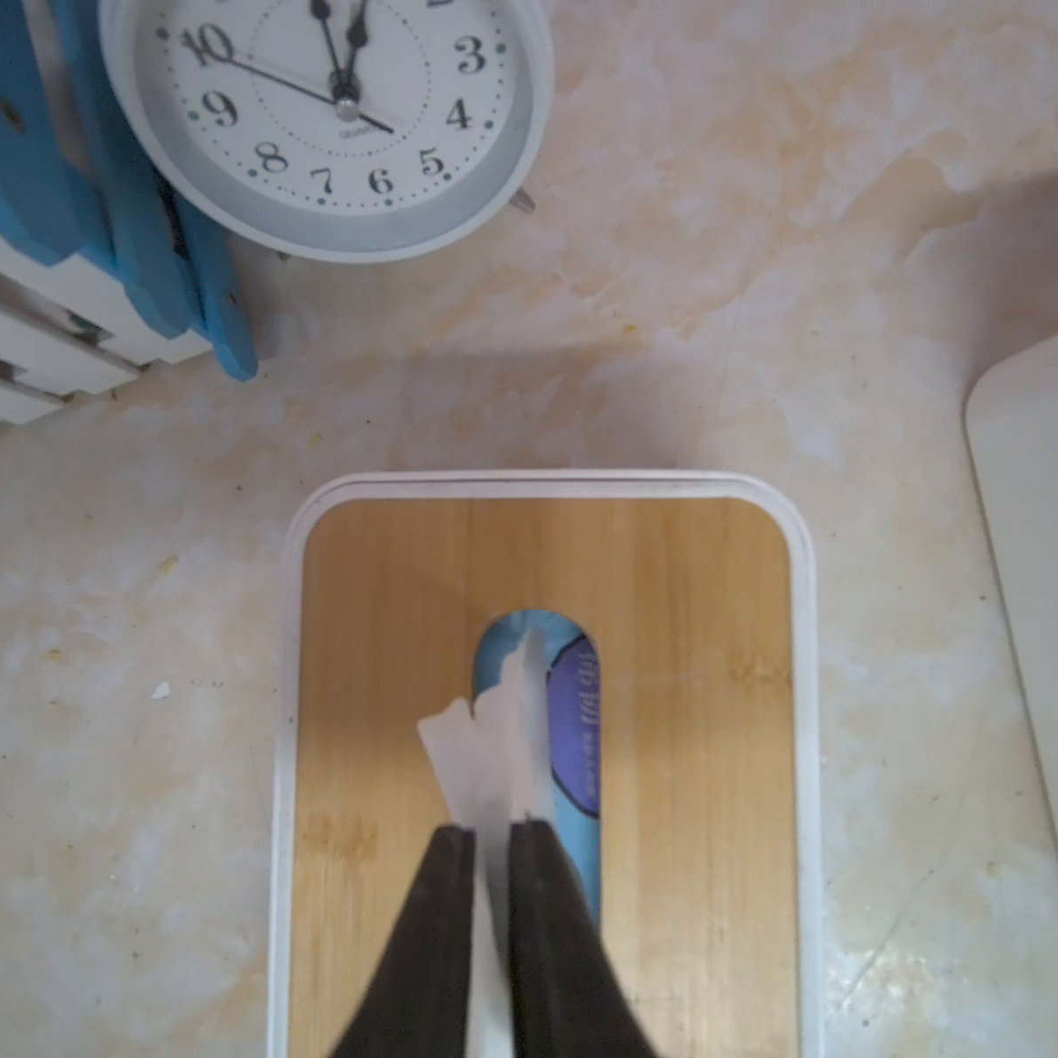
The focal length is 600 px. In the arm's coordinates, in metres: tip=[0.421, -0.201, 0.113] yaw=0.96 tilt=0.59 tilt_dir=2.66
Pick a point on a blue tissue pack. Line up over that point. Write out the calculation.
Blue tissue pack: pixel (577, 724)
Going straight down, the gripper lands at: (489, 837)
Gap right in the picture ≈ 0.017 m
Gap up in the picture ≈ 0.013 m
Picture right, in the arm's axes = (cos(yaw), sin(yaw)) = (cos(0.96), sin(0.96)) = (0.574, 0.819)
Picture up, in the arm's axes = (-sin(yaw), cos(yaw)) = (-0.819, 0.574)
Move = gap right × picture right + gap up × picture up = 0.017 × (0.574, 0.819) + 0.013 × (-0.819, 0.574) = (-0.001, 0.021) m
Goal = tip + move = (0.421, -0.201) + (-0.001, 0.021) = (0.420, -0.180) m
Length of the move = √((-0.001)² + 0.021²) = 0.021 m
Lined up already (within 0.02 m)? 0.021 ≥ 0.02, so no
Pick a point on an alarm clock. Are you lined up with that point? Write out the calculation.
Alarm clock: pixel (334, 109)
Going straight down, the gripper lands at: (489, 837)
Gap right in the picture ≈ -0.041 m
Gap up in the picture ≈ 0.157 m
Picture right, in the arm's axes = (cos(yaw), sin(yaw)) = (cos(0.96), sin(0.96)) = (0.574, 0.819)
Picture up, in the arm's axes = (-sin(yaw), cos(yaw)) = (-0.819, 0.574)
Move = gap right × picture right + gap up × picture up = -0.041 × (0.574, 0.819) + 0.157 × (-0.819, 0.574) = (-0.152, 0.057) m
Goal = tip + move = (0.421, -0.201) + (-0.152, 0.057) = (0.269, -0.144) m
Length of the move = √((-0.152)² + 0.057²) = 0.162 m
Lined up (within 0.02 m)? 0.162 ≥ 0.02, so no
